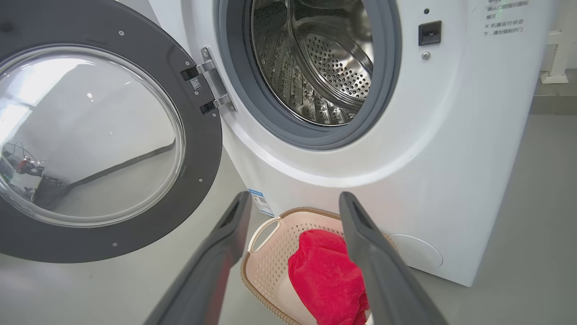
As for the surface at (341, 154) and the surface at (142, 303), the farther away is the surface at (142, 303).
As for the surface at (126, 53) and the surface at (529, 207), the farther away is the surface at (529, 207).
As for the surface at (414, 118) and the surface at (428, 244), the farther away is the surface at (428, 244).
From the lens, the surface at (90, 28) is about 330 millimeters away.
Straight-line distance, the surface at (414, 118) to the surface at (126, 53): 466 millimeters.
